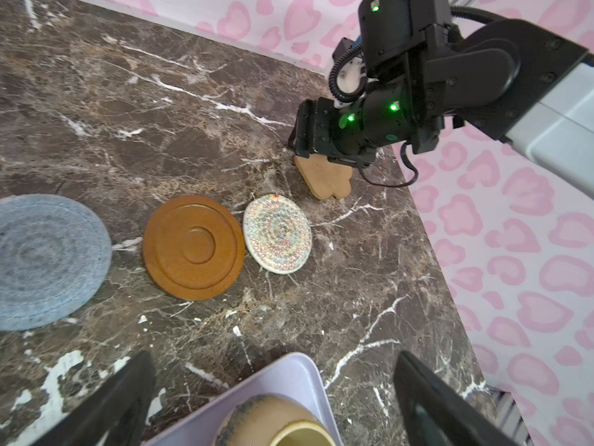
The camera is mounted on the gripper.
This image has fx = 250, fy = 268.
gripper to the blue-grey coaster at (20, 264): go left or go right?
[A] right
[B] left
B
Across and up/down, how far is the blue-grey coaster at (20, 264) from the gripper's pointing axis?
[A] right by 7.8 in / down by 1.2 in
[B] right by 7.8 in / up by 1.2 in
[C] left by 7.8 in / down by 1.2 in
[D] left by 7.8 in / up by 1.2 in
C
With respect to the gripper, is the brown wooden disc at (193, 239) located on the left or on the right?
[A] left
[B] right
A
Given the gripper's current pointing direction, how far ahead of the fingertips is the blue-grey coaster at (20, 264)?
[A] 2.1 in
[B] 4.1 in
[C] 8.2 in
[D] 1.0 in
B
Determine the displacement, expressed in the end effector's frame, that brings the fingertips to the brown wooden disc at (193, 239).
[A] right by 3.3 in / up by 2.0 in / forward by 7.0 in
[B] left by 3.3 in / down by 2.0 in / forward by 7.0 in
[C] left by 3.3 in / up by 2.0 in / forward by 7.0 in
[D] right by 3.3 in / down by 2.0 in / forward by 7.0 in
B
